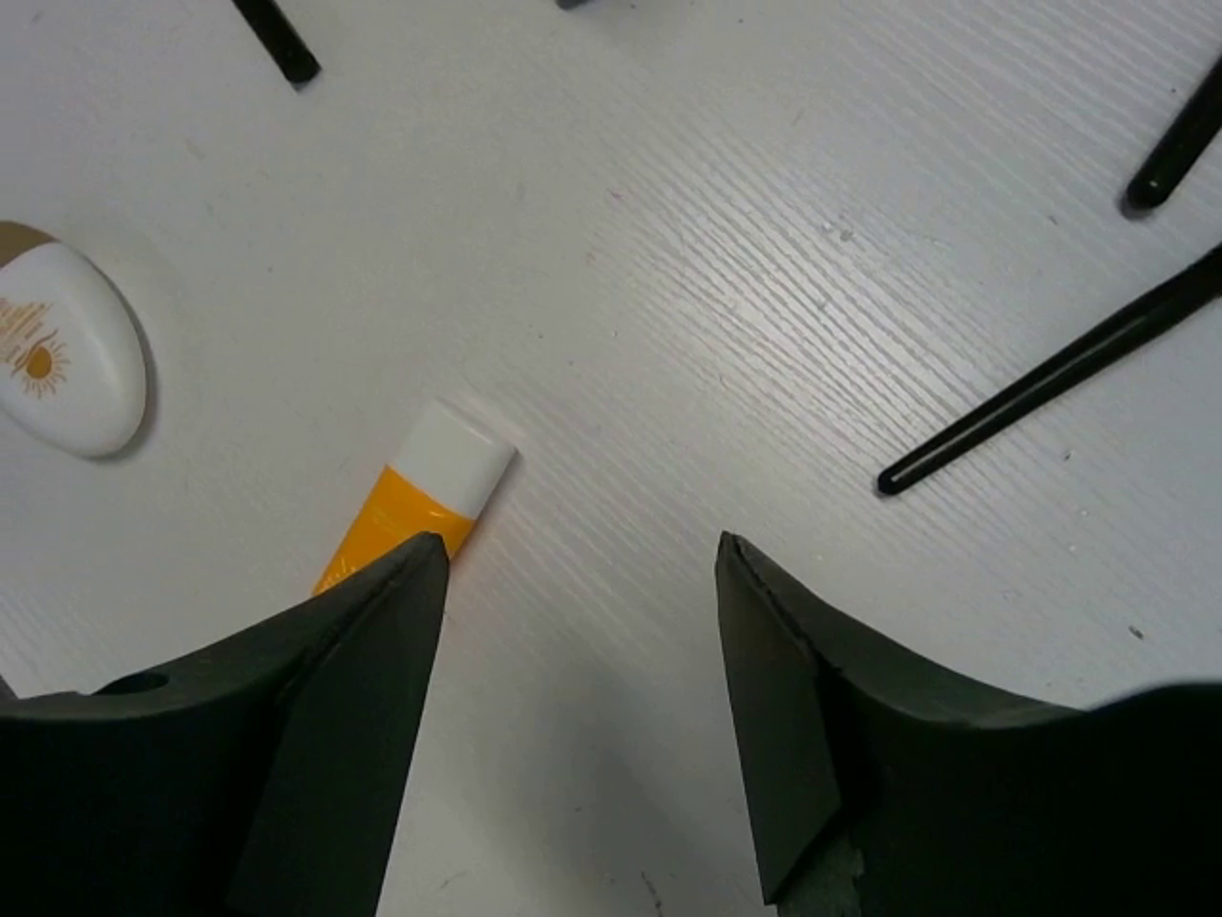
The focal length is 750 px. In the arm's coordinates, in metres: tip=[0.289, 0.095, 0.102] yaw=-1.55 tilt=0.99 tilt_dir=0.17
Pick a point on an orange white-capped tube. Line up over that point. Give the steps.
Orange white-capped tube: pixel (434, 488)
Where the gripper would land: (654, 546)
Gap right in the image ≈ -0.068 m
Gap up in the image ≈ 0.017 m
Image right, in the arm's axes = (cos(yaw), sin(yaw)) = (cos(-1.55), sin(-1.55)) = (0.021, -1.000)
Image up, in the arm's axes = (-sin(yaw), cos(yaw)) = (1.000, 0.021)
Move = gap right · image right + gap up · image up = -0.068 · (0.021, -1.000) + 0.017 · (1.000, 0.021) = (0.016, 0.068) m
New position = tip + move = (0.289, 0.095) + (0.016, 0.068) = (0.305, 0.163) m
Distance to move = √(0.016² + 0.068²) = 0.070 m
Already lined up (within 0.02 m)? 0.070 ≥ 0.02, so no
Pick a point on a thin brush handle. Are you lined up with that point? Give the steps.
Thin brush handle: pixel (1190, 291)
Where the gripper would land: (654, 546)
Gap right in the image ≈ 0.148 m
Gap up in the image ≈ 0.071 m
Image right, in the arm's axes = (cos(yaw), sin(yaw)) = (cos(-1.55), sin(-1.55)) = (0.021, -1.000)
Image up, in the arm's axes = (-sin(yaw), cos(yaw)) = (1.000, 0.021)
Move = gap right · image right + gap up · image up = 0.148 · (0.021, -1.000) + 0.071 · (1.000, 0.021) = (0.074, -0.147) m
New position = tip + move = (0.289, 0.095) + (0.074, -0.147) = (0.363, -0.052) m
Distance to move = √(0.074² + (-0.147)²) = 0.165 m
Lined up (within 0.02 m)? 0.165 ≥ 0.02, so no
